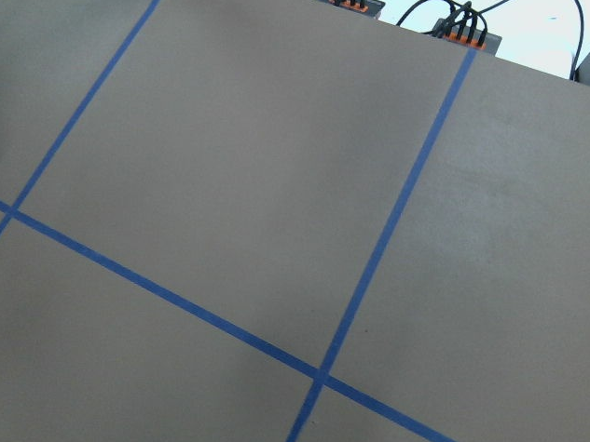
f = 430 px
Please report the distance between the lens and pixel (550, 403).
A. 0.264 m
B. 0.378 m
B.
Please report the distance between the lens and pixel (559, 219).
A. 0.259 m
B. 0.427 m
B.
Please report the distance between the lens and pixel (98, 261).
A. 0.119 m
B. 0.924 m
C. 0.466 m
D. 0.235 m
C.
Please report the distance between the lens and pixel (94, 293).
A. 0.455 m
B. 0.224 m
A.
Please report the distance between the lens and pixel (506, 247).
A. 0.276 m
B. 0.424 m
B.
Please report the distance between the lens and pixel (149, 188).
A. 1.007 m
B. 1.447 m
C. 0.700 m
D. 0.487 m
D.
